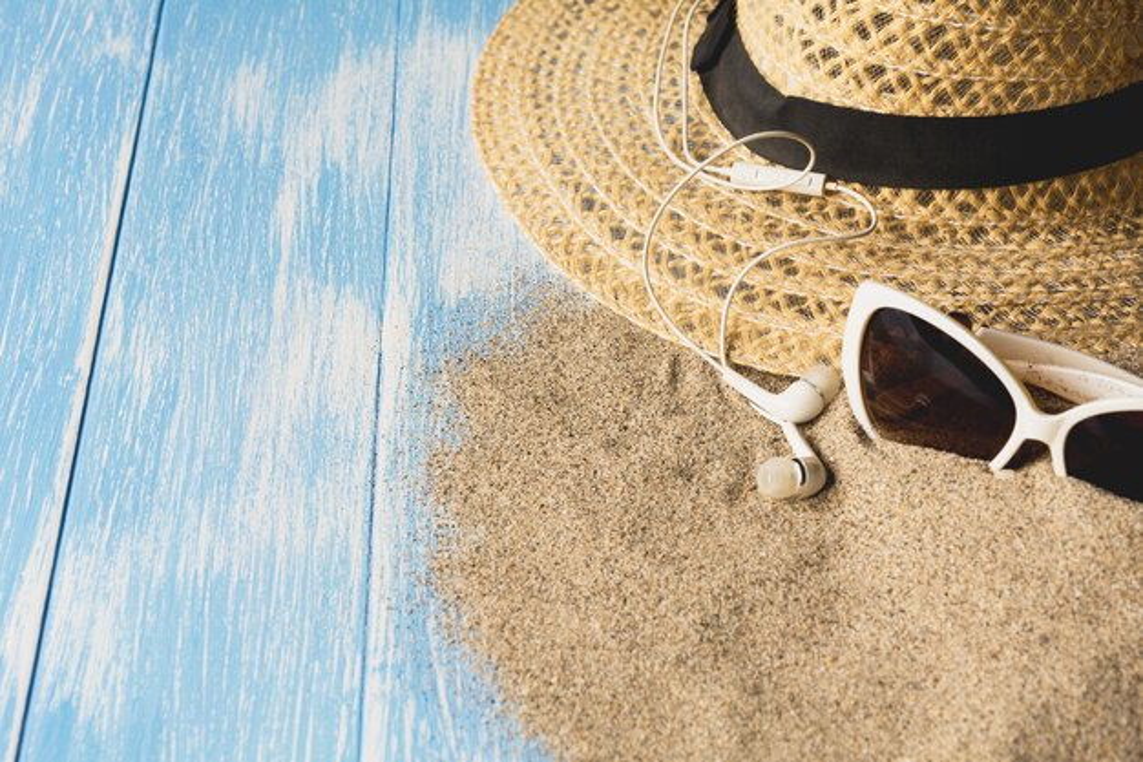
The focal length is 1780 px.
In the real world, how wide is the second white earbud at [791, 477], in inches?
Close to 0.5 in.

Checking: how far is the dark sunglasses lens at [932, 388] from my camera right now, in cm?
51.3 cm or so.

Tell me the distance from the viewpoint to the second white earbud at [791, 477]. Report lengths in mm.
It's roughly 521 mm from the lens.

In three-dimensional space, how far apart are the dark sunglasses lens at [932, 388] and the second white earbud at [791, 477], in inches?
About 1.9 in.

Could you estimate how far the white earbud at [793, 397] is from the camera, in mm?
Roughly 541 mm from the viewpoint.

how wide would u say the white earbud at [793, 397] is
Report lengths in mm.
Looks like 12 mm.

